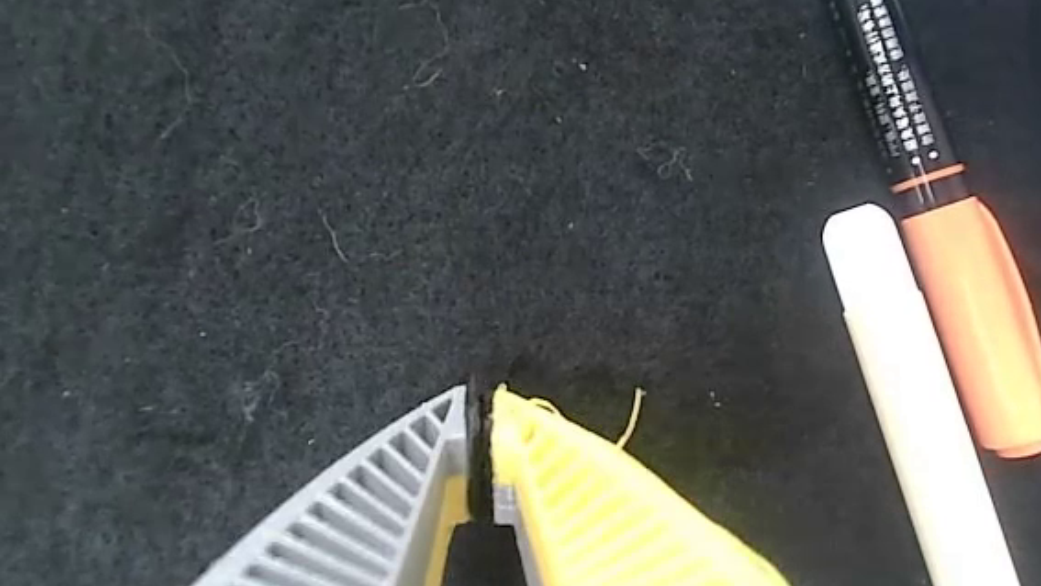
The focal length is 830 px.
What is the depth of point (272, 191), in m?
0.139
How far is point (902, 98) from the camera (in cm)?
13.9
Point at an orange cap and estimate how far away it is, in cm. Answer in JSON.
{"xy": [968, 276], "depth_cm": 13.6}
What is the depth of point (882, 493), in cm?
13.9
